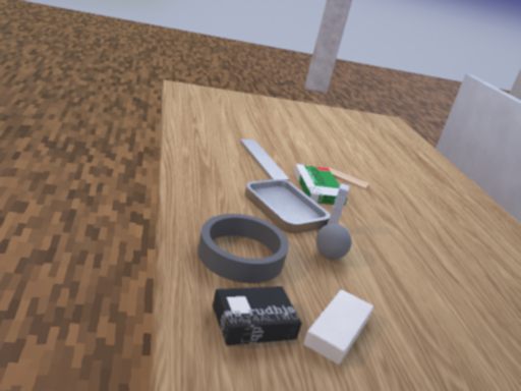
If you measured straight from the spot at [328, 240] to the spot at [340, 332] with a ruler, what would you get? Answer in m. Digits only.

0.13

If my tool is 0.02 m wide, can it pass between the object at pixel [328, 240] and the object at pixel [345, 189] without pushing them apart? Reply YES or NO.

YES

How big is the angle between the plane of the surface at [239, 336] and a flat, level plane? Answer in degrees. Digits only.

90

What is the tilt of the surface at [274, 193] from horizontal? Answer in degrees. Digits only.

0

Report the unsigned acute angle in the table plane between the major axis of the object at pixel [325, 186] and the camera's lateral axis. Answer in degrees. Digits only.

80

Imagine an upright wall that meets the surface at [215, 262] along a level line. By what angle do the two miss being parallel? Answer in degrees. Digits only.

0

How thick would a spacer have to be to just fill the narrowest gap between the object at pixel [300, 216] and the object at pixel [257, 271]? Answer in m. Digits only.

0.04

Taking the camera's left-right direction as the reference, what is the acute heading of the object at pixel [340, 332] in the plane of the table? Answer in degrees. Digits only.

59

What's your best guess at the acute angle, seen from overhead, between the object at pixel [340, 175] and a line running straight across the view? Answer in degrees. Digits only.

29

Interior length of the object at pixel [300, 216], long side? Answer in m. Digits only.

0.10

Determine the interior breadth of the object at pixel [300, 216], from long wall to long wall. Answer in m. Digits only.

0.06

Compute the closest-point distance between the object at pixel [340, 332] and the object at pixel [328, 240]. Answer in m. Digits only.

0.06

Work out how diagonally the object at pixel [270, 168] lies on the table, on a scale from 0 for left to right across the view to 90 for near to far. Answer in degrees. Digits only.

68

